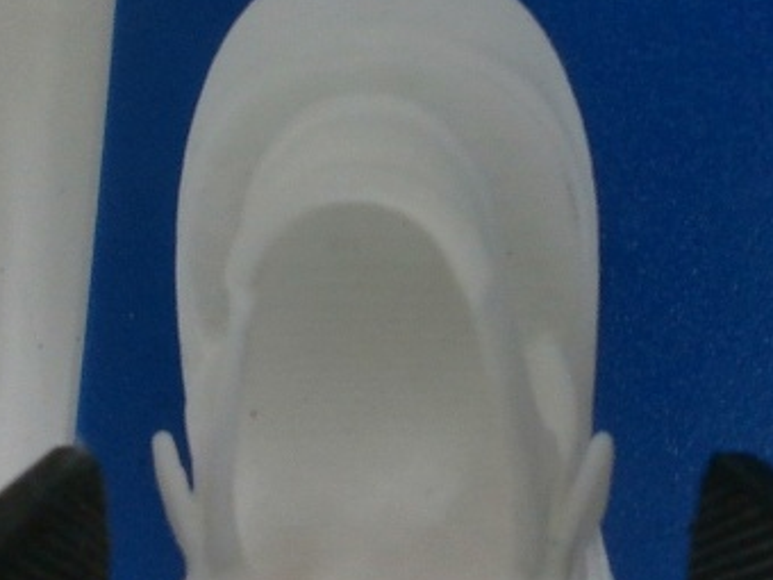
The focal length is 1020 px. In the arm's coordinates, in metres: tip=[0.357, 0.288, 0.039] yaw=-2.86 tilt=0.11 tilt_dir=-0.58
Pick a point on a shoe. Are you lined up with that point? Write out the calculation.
Shoe: at (383, 303)
Going straight down, the gripper lands at: (388, 470)
Error right in the image ≈ -0.001 m
Error up in the image ≈ 0.023 m
Image right, in the arm's axes = (cos(yaw), sin(yaw)) = (cos(-2.86), sin(-2.86)) = (-0.961, -0.278)
Image up, in the arm's axes = (-sin(yaw), cos(yaw)) = (0.278, -0.961)
Move = error right × image right + error up × image up = -0.001 × (-0.961, -0.278) + 0.023 × (0.278, -0.961) = (0.007, -0.022) m
Goal = tip + move = (0.357, 0.288) + (0.007, -0.022) = (0.364, 0.266) m
Distance to move = √(0.007² + (-0.022)²) = 0.023 m
Lined up (within 0.02 m)? 0.023 ≥ 0.02, so no
